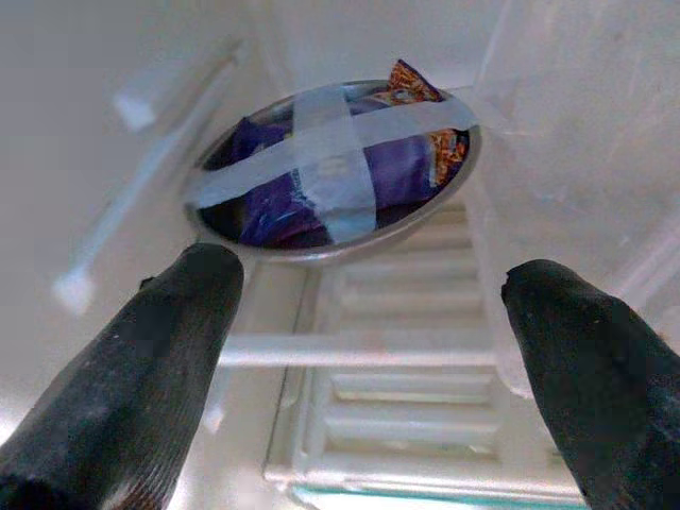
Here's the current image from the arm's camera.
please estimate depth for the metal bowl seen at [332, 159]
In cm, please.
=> 21.1
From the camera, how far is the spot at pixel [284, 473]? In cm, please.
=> 29.2
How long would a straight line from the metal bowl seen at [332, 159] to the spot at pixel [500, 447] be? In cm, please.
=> 20.8
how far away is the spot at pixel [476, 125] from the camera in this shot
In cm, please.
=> 21.2
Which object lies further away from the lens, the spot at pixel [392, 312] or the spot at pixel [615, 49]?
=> spot at pixel [392, 312]
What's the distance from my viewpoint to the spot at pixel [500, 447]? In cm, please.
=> 26.5
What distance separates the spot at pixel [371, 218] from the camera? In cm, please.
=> 19.6
